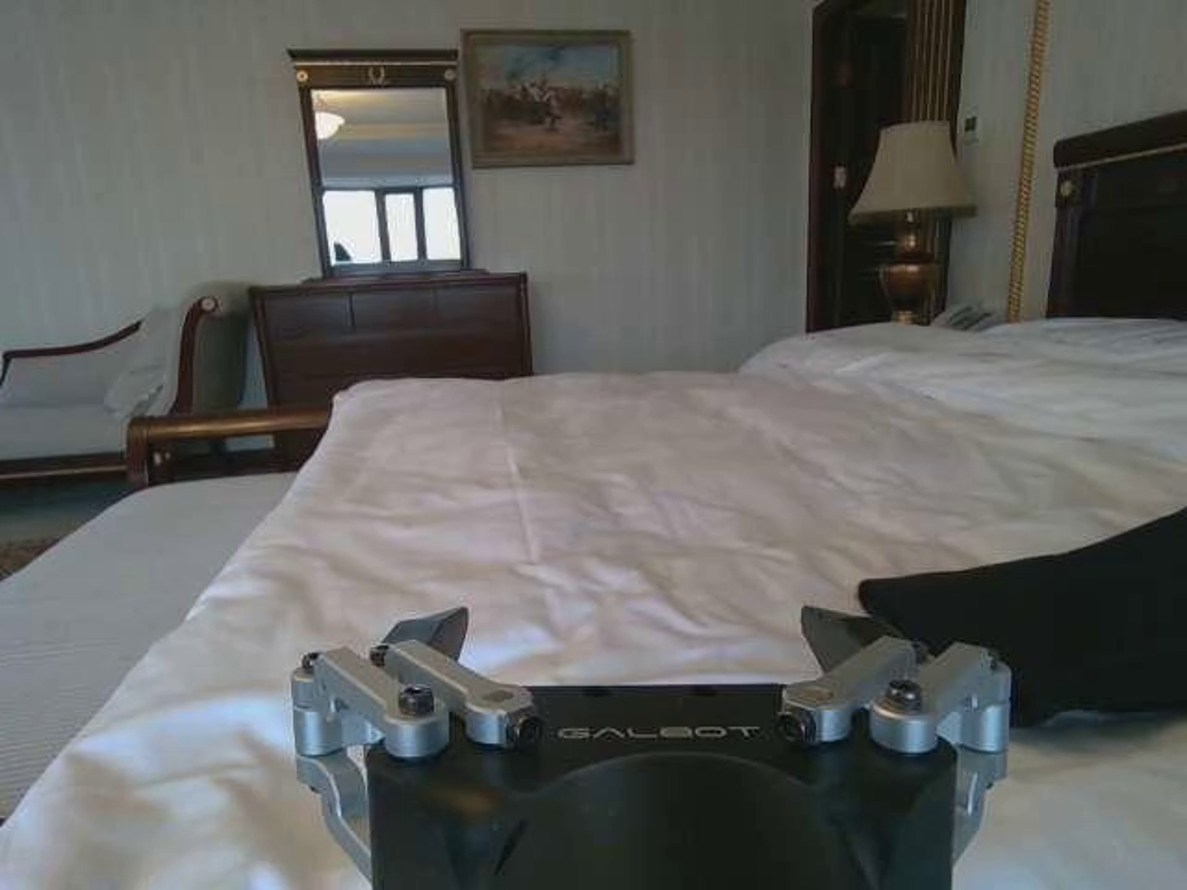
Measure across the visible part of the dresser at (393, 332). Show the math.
True size ~ 113.3 cm
Edge pixels: (260, 349), (527, 316)
Size in the image = sqrt((527 - 260)**2 + (349 - 316)**2) = 269 px
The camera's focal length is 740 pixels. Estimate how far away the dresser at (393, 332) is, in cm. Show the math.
Depth = focal length * true size / size in the image = 740 * 113.3 / 269 = 311.7 cm
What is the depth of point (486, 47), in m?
3.39
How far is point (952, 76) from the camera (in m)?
2.69
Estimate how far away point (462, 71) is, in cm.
339.4
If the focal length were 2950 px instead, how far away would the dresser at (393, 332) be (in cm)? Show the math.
Depth = focal length * true size / size in the image = 2950 * 113.3 / 269 = 1242.5 cm
